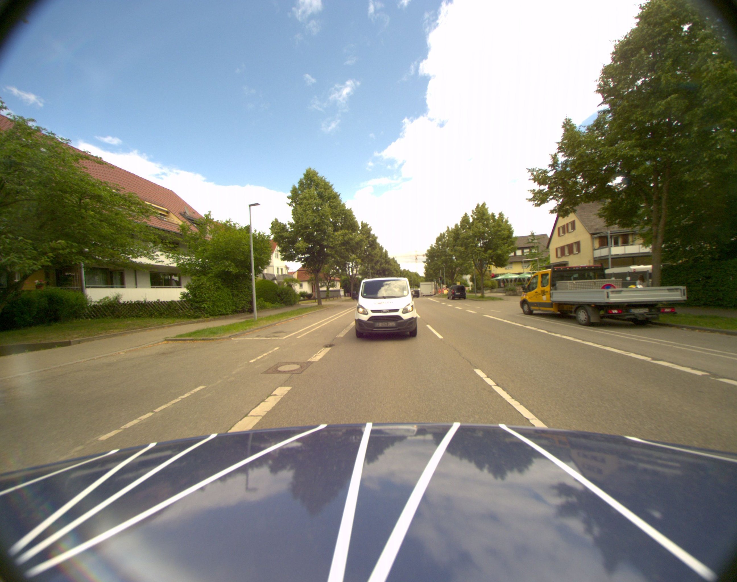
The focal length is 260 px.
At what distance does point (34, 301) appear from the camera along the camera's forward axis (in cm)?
1129

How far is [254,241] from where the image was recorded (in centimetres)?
1465

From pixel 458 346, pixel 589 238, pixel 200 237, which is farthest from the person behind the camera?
pixel 589 238

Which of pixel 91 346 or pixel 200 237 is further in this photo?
pixel 200 237

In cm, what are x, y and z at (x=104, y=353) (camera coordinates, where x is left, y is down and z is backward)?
(789, 177, -768)

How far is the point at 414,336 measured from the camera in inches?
354

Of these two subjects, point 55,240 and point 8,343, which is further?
point 8,343

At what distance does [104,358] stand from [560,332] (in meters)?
14.2

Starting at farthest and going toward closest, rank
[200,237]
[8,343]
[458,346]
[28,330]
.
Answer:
[200,237], [28,330], [8,343], [458,346]

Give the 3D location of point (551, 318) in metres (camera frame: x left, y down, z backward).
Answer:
(-8.92, 1.18, -12.69)

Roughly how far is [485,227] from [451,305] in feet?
32.6

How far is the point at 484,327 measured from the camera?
34.6ft

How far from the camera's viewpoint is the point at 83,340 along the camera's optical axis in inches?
349

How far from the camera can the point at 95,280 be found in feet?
55.3

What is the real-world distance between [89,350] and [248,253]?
8509 millimetres

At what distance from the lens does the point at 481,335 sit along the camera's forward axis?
348 inches

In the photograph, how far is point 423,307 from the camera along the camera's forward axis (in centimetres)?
2263

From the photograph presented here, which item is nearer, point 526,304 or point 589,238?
point 526,304

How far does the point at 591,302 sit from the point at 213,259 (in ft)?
60.5

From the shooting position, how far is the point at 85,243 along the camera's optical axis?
8733 millimetres

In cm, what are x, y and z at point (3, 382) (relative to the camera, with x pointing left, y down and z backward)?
(763, 184, -539)

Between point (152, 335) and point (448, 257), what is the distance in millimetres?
38722

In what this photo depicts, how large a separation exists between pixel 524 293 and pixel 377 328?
29.2 feet
